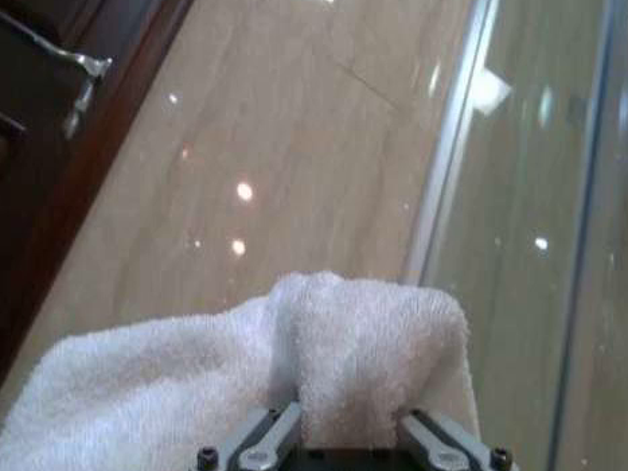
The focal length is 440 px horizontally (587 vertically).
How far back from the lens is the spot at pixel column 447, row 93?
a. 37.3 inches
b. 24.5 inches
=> a. 37.3 inches
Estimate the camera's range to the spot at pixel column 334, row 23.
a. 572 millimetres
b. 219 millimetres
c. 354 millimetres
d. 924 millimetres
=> d. 924 millimetres
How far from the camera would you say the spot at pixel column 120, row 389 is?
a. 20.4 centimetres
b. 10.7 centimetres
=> a. 20.4 centimetres
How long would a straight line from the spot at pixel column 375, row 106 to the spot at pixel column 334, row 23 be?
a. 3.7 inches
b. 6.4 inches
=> b. 6.4 inches
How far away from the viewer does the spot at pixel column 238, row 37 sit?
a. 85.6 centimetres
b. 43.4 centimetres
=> a. 85.6 centimetres
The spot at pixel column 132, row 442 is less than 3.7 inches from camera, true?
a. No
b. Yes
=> a. No
